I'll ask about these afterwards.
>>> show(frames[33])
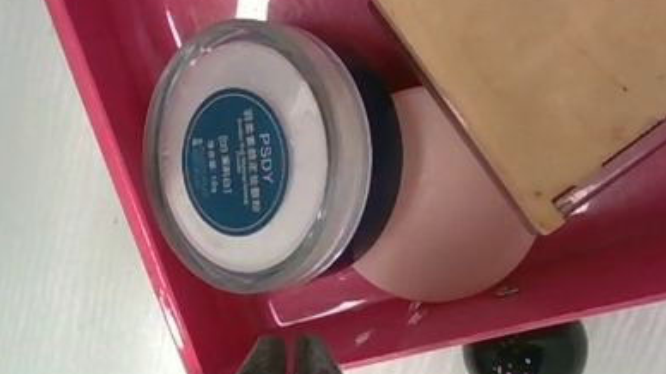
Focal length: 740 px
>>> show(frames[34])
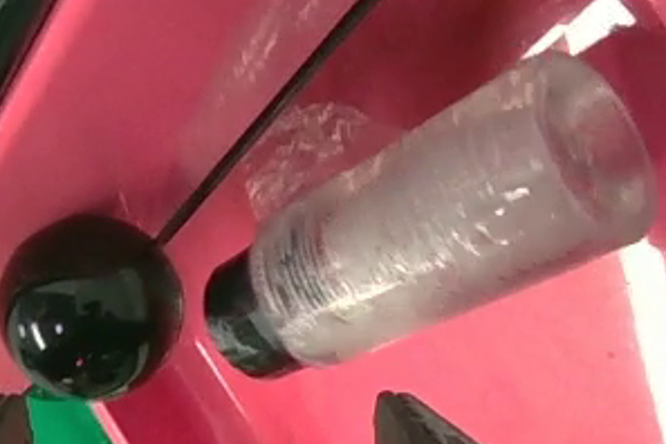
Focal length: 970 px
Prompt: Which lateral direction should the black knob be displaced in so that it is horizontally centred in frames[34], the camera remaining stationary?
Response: Right.

